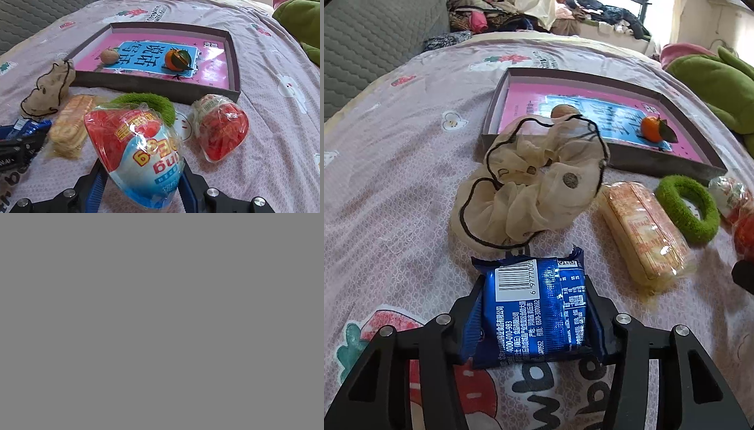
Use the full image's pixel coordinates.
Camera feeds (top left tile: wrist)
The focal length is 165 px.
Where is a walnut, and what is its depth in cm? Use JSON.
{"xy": [109, 56], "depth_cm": 27.4}
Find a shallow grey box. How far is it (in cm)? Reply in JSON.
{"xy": [157, 85], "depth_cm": 20.3}
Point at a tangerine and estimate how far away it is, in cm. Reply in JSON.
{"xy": [177, 59], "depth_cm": 22.6}
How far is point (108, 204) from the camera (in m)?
0.12
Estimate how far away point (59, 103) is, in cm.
20.1
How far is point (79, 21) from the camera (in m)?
0.53
